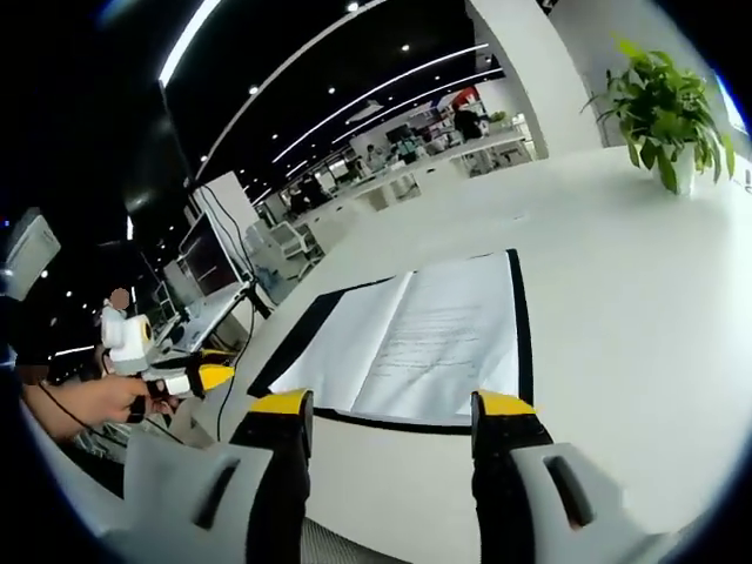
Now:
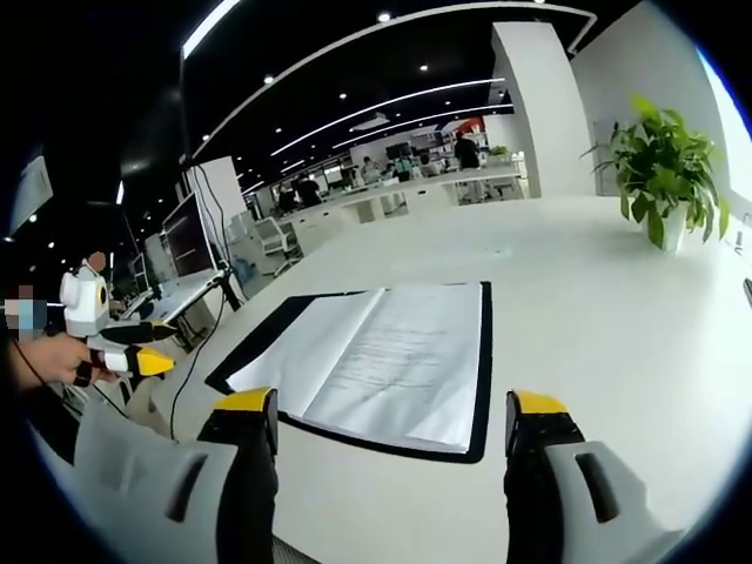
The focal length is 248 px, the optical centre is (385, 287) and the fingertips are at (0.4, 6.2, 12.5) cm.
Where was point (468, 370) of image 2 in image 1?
[507, 340]
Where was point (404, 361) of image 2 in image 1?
[444, 340]
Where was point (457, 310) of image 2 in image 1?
[488, 282]
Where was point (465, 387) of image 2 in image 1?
[507, 356]
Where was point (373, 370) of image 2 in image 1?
[414, 354]
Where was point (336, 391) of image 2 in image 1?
[381, 380]
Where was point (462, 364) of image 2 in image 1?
[501, 335]
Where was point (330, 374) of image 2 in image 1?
[373, 363]
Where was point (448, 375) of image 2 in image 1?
[489, 347]
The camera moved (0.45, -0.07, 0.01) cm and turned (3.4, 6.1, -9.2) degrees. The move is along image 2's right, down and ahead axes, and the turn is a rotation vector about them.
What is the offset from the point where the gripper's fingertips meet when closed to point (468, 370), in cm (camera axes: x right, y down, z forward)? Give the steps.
Match in image 1: (507, 340)
Lens distortion: small
Corrected for the turn = (507, 340) rotated by (-3.4, -6.1, 9.2) degrees = (467, 369)
Shift in x = 467 - 468 = -1 px, too small to triangulate
Estimated depth ≈ 25.2 cm
Right of the camera ≈ 9.1 cm
Down from the camera ≈ 9.2 cm
From the fingertips = (right, down, depth) - fingertips = (9.1, 9.2, 25.2) - (0.4, 6.2, 12.5) = (8.7, 3.0, 12.7) cm
Would the fingertips close on that exact spot? no
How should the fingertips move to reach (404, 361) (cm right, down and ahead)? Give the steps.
Match in image 1: (444, 340)
Lens distortion: small
Corrected for the turn = (444, 340) rotated by (-3.4, -6.1, 9.2) degrees = (407, 361)
Shift in x = 407 - 404 = 3 px, too small to triangulate
Estimated depth ≈ 29.6 cm
Right of the camera ≈ 2.3 cm
Down from the camera ≈ 9.1 cm
From the fingertips = (right, down, depth) - fingertips = (2.3, 9.1, 29.6) - (0.4, 6.2, 12.5) = (1.9, 2.9, 17.1) cm
Would the fingertips close on that exact spot? no
